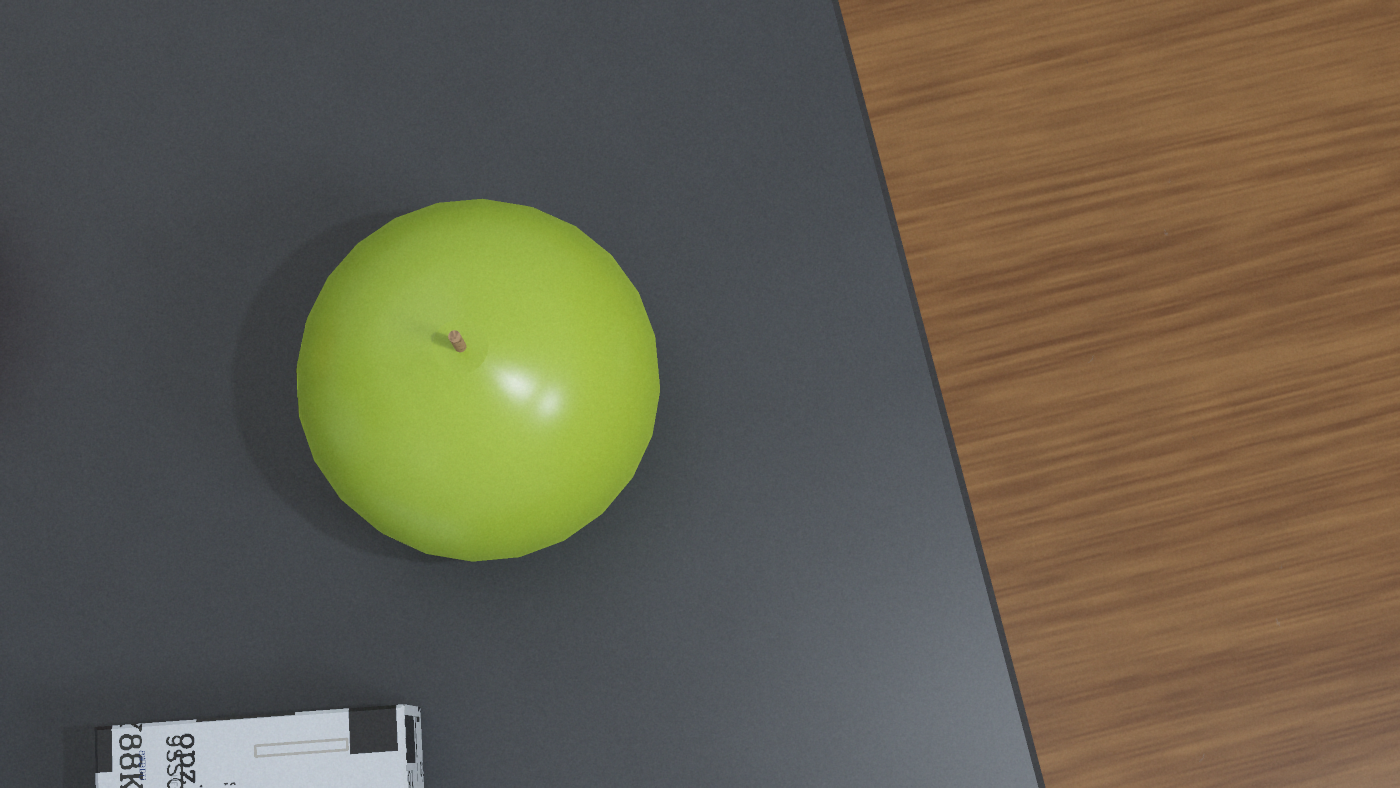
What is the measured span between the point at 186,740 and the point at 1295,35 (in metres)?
1.107

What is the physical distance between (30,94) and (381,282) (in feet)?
0.453

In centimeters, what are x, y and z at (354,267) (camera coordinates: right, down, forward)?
(-7.4, -2.7, 43.0)

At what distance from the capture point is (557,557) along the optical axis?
0.481 m

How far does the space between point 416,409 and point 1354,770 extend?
101.8 cm

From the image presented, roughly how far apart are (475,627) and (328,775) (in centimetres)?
5.3

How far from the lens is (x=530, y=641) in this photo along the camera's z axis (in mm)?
477

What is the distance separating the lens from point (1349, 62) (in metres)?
1.365

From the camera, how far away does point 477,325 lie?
1.361ft

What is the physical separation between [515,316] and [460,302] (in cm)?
1.2

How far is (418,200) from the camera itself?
49.7 cm

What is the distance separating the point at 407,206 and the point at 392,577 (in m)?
0.092

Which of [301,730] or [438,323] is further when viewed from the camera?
[301,730]

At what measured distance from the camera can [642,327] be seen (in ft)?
1.436

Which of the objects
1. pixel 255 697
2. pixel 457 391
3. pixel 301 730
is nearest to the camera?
pixel 457 391

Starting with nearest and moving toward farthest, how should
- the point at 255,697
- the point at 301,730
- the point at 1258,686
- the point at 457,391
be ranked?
the point at 457,391 < the point at 301,730 < the point at 255,697 < the point at 1258,686

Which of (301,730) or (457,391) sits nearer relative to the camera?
(457,391)

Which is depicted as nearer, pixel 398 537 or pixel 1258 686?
pixel 398 537

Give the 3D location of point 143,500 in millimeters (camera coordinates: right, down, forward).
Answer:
(-134, 26, 483)

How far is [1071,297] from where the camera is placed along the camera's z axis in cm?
133.6

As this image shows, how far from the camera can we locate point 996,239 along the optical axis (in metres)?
1.343

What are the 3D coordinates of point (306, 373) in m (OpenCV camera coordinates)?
(-0.085, -0.004, 0.432)

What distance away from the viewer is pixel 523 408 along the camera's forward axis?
41.4 centimetres
